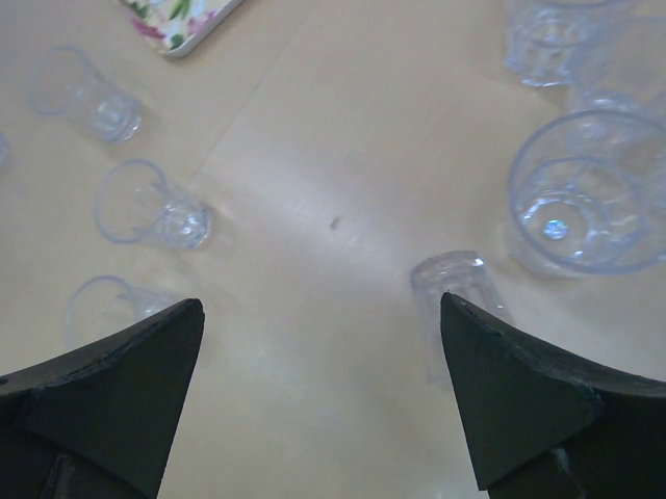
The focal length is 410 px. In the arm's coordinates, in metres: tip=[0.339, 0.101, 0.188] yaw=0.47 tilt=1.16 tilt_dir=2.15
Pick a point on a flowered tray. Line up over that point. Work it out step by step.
Flowered tray: pixel (174, 25)
Where the gripper would land: (384, 335)
Gap right in the image ~ -0.194 m
Gap up in the image ~ 0.309 m
Image right, in the arm's axes = (cos(yaw), sin(yaw)) = (cos(0.47), sin(0.47)) = (0.892, 0.453)
Image up, in the arm's axes = (-sin(yaw), cos(yaw)) = (-0.453, 0.892)
Move = gap right * image right + gap up * image up = -0.194 * (0.892, 0.453) + 0.309 * (-0.453, 0.892) = (-0.313, 0.188) m
Goal = tip + move = (0.339, 0.101) + (-0.313, 0.188) = (0.026, 0.289) m
Distance to move = sqrt((-0.313)**2 + 0.188**2) = 0.365 m
Already lined up (within 0.02 m)? 0.365 >= 0.02, so no
